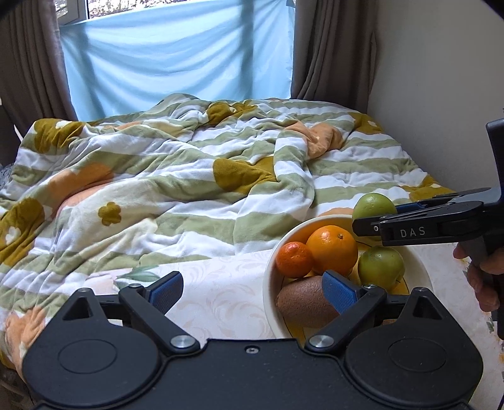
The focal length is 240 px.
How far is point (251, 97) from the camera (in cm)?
127.6
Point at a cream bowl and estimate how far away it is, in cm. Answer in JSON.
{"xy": [270, 293], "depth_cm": 21.1}
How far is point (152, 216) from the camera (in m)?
0.56
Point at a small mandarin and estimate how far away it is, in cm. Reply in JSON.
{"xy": [293, 259], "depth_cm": 22.0}
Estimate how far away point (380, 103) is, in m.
1.01
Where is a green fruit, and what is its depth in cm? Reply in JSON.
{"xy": [380, 266], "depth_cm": 21.0}
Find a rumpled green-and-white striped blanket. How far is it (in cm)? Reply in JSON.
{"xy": [173, 177], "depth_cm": 60.0}
